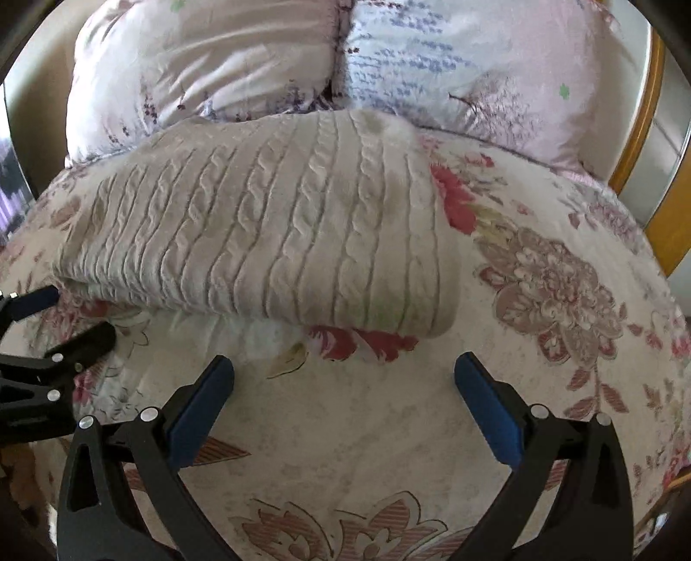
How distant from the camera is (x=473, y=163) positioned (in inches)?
9.60

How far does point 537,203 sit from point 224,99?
1.218 feet

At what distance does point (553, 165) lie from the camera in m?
0.290

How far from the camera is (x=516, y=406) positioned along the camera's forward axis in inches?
2.59

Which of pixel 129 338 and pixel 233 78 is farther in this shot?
pixel 233 78

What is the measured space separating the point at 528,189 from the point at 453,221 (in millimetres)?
145

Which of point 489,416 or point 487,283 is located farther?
point 487,283

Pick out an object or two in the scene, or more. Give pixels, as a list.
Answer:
- pillows [475,64]

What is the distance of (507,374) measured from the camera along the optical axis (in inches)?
4.43

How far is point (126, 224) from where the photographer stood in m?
0.109

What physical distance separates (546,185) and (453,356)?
0.290 metres

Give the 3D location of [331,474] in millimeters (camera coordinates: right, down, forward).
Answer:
(-5, 79, 87)

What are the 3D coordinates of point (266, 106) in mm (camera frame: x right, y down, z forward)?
(-93, -209, 259)

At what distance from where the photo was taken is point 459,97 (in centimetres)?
25.1

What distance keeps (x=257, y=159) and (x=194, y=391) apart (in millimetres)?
123

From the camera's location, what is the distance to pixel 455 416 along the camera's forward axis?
0.102 meters

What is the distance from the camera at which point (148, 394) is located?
98 mm

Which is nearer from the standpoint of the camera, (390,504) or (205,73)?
(390,504)
